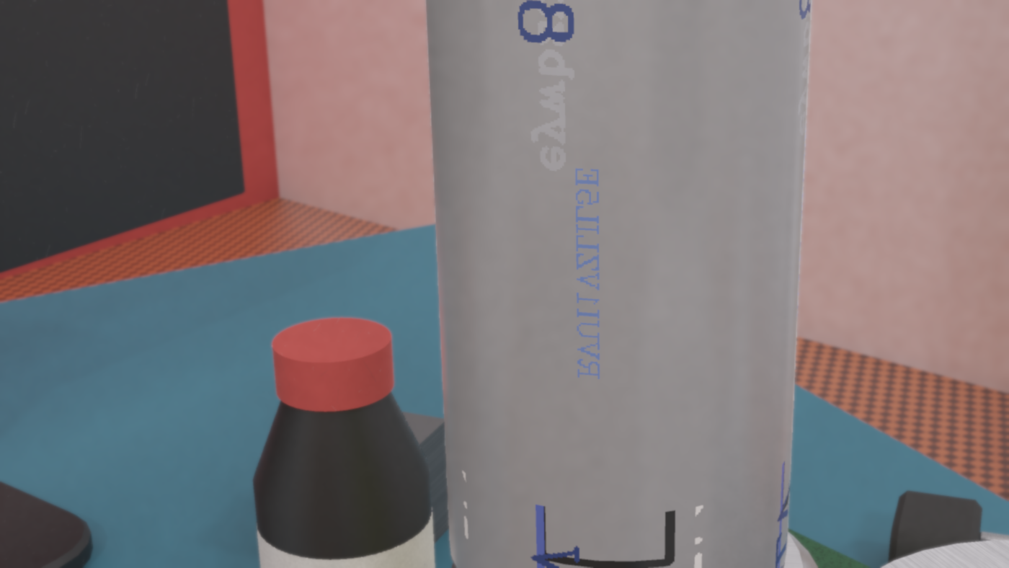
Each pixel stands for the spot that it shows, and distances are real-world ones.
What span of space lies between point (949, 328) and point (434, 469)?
2.561 m

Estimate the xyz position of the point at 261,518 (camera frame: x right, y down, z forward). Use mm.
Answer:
(-62, 60, 370)

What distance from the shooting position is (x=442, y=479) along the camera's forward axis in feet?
1.679

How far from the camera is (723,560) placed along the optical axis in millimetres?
256

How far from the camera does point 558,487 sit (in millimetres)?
249

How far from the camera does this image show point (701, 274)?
0.235m

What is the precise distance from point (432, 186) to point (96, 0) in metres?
3.259

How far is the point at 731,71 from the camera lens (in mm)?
226

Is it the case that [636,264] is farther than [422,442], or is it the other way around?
[422,442]

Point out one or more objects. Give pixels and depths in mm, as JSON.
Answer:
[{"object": "bottle", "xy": [341, 456], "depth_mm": 358}]

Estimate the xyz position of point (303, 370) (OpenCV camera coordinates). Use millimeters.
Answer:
(-49, 21, 354)

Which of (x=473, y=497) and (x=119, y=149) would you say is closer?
(x=473, y=497)

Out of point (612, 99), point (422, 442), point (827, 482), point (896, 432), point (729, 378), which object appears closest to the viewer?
point (612, 99)

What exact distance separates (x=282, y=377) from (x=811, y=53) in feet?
8.896

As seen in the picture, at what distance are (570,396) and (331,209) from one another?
391.6 cm

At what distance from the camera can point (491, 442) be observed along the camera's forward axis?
254mm

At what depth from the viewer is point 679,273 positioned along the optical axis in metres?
0.234

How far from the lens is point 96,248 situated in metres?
3.838
